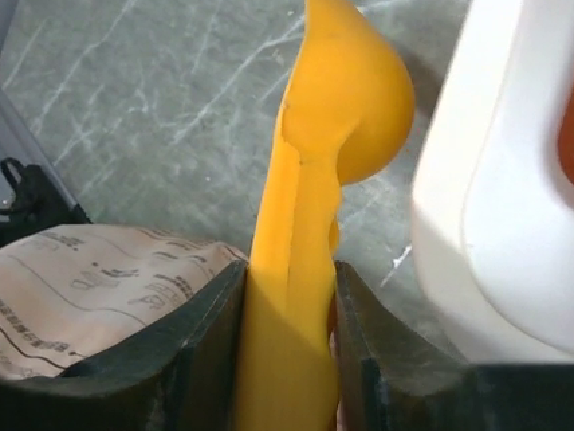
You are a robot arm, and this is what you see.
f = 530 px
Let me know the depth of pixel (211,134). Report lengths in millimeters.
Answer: Maybe 379 mm.
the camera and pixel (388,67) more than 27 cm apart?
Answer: No.
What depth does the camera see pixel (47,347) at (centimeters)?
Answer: Maybe 21.4 cm.
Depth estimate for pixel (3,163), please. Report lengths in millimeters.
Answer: The camera is 496 mm from pixel (3,163).
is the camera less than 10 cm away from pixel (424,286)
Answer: No.
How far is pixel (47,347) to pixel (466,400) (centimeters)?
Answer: My estimate is 21.5 cm.
